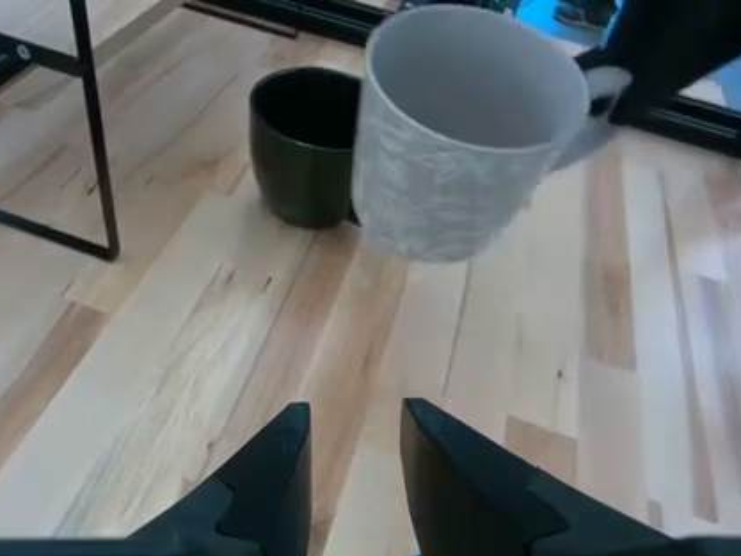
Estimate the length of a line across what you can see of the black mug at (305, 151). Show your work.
Actual size ≈ 12.2 cm
Endpoints: (305, 68), (305, 226)
Size in the image = 226 - 68 = 158 px
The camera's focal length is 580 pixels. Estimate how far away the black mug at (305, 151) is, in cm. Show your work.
Distance from the camera = focal length * actual size / size in the image = 580 * 12.2 / 158 = 44.8 cm
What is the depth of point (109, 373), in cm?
35.1
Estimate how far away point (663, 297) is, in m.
0.47
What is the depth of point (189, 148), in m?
0.51
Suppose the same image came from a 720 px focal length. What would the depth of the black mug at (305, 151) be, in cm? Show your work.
Distance from the camera = focal length * actual size / size in the image = 720 * 12.2 / 158 = 55.6 cm
